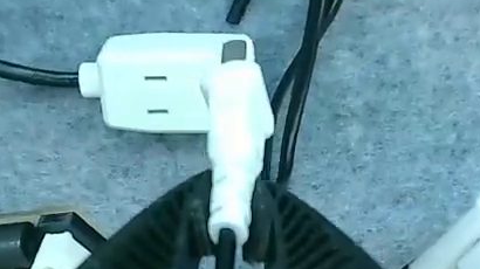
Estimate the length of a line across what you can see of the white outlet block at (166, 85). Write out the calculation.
Real size ≈ 3.2 cm
Edges: (166, 33), (166, 132)
Size in pixels = 132 - 33 = 99 px
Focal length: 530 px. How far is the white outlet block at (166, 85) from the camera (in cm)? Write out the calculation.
Depth = focal length × real size / size in pixels = 530 × 3.2 / 99 = 17.1 cm
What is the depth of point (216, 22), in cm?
17.6
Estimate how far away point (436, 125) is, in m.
0.205
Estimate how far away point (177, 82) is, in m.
0.163
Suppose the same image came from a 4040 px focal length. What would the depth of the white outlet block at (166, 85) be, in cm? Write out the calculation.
Depth = focal length × real size / size in pixels = 4040 × 3.2 / 99 = 130.6 cm
